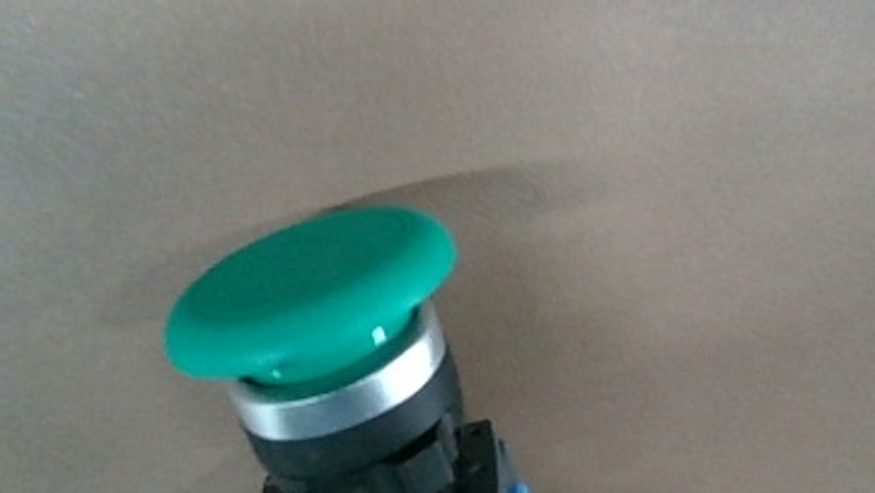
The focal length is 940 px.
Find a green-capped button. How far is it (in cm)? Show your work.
Position in the image: (298, 305)
Opposite edges: (177, 367), (447, 232)
Span in pixels = sqrt((447 - 177)**2 + (367 - 232)**2) = 302 px
Actual span ~ 4.0 cm
Depth = focal length * actual span / span in pixels = 940 * 4.0 / 302 = 12.5 cm
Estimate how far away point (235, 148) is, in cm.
14.1
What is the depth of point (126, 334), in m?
0.149
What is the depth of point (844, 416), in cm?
16.5
